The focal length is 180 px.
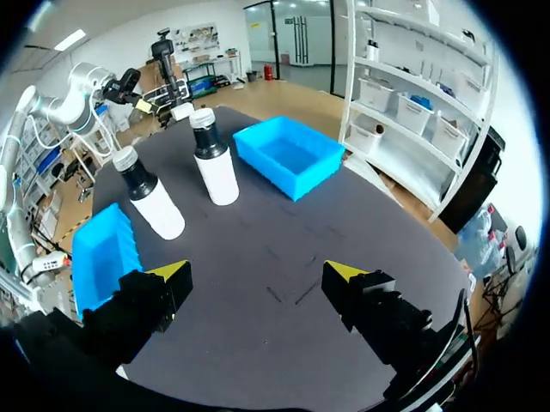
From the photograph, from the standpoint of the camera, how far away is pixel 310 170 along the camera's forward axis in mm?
334

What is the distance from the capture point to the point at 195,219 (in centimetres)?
36.1

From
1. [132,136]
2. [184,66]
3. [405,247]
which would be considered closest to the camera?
[405,247]

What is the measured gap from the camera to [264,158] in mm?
375

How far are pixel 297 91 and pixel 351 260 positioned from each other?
368.4cm

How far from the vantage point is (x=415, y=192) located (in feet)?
3.719

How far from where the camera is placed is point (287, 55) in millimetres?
3237

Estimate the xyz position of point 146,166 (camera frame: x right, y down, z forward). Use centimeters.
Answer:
(-39.4, -11.6, 50.7)

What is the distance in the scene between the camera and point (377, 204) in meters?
0.355

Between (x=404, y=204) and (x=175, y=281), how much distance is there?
1.647 m

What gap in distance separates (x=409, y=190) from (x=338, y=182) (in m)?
1.295

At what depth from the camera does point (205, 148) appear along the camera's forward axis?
280 mm

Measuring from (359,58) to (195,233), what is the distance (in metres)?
1.552

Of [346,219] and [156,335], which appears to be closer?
[156,335]

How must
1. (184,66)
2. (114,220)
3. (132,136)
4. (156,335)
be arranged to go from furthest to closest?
1. (184,66)
2. (132,136)
3. (114,220)
4. (156,335)

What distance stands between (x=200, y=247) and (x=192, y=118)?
0.749ft

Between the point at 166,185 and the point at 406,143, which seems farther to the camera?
the point at 406,143

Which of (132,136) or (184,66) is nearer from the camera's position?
(132,136)

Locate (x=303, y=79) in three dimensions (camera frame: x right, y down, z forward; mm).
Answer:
(883, -2757, 3392)

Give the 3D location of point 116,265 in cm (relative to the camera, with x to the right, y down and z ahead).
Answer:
(-32.6, 14.3, 28.1)

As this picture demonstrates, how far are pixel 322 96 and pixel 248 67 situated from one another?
9.007ft

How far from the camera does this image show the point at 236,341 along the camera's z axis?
0.211 meters

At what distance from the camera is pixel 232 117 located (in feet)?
2.239
